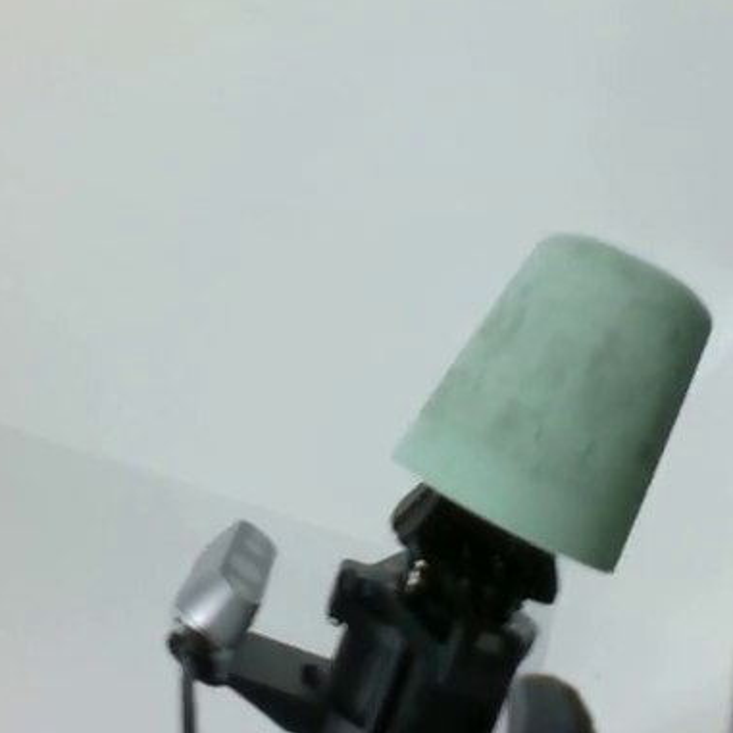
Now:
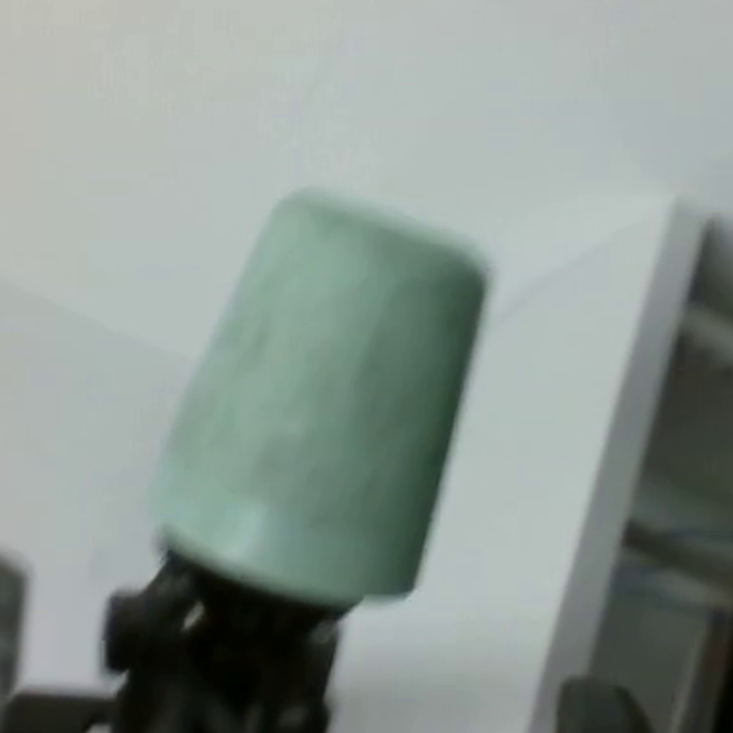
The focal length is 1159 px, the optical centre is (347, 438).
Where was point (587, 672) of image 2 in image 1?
out of view
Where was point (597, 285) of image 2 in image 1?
[730, 385]
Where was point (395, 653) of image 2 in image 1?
out of view
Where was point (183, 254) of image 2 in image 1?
[344, 429]
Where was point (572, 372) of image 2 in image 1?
[716, 469]
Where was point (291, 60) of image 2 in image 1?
[406, 224]
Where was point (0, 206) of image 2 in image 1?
[181, 411]
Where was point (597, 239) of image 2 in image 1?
[723, 342]
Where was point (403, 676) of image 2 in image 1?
out of view
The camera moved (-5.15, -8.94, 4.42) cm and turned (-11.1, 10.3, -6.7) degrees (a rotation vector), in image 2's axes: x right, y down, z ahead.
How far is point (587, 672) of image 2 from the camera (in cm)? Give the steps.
Same point in image 1: out of view, so can't triangulate
Depth ~ 86.1 cm
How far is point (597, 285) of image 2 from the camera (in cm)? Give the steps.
Same point in image 1: (730, 385)
Lens distortion: small
Without the rotation = (730, 385) rotated by (11.1, -10.3, 6.7) degrees = (532, 195)
Disparity in y = 195 - 285 = -90 px
Pixels from centre = 195 - 438 = -243 px
Depth = (focal length * move down - pixels from centre * move ahead) / disparity = (1159 * (-8.94) - (-243) * 4.42) / (-90) = (-10361.46 - (-1074.06)) / (-90) = -9287.4 / (-90) = 103.2 cm
